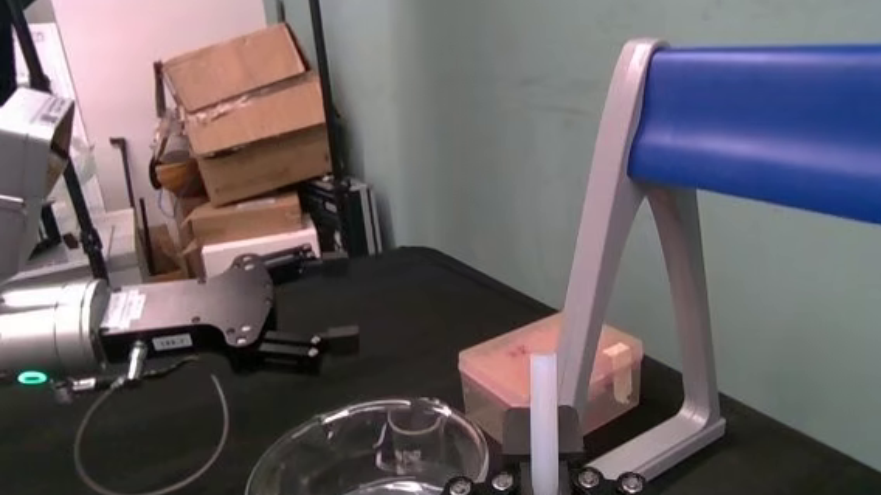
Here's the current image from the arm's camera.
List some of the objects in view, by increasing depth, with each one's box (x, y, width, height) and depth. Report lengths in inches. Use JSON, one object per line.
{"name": "clear plastic box", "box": [459, 313, 185, 131], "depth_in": 16.8}
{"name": "cardboard box", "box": [183, 192, 119, 53], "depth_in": 65.4}
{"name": "cardboard box", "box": [161, 23, 146, 89], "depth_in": 65.9}
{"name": "cardboard box", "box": [185, 73, 139, 84], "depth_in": 68.3}
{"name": "cardboard box", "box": [200, 127, 130, 79], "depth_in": 69.2}
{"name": "cardboard box", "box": [141, 225, 45, 57], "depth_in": 94.2}

